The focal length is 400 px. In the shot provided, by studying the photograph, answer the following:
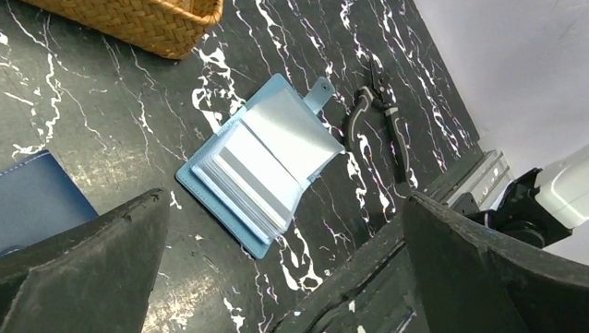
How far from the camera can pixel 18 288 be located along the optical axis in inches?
2.65

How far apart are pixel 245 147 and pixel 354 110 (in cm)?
19.0

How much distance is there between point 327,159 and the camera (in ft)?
1.322

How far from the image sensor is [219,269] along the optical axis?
1.064ft

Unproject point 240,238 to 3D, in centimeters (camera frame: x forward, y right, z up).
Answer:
(33.8, -4.5, -6.0)

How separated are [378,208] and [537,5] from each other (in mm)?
449

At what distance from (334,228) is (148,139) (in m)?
0.210

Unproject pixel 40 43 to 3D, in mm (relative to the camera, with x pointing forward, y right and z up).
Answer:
(281, -184, 89)

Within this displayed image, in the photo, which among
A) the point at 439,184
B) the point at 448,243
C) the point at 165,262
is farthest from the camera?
the point at 439,184

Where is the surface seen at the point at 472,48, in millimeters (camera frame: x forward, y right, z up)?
(713, 322, 214)

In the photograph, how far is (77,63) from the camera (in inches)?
11.60

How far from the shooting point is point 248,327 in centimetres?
32.7

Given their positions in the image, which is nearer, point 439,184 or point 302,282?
point 302,282

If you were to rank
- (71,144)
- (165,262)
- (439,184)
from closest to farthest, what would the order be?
(71,144) → (165,262) → (439,184)

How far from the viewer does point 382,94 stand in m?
0.544

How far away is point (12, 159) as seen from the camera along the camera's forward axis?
251 millimetres

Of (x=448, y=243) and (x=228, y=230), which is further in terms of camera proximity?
(x=228, y=230)

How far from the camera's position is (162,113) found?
33.0cm

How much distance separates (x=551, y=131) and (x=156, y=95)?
66.5 cm

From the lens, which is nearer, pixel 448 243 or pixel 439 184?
pixel 448 243

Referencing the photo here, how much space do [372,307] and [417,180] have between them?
0.199m

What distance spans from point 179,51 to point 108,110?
7.8 centimetres

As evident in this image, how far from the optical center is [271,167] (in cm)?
36.8
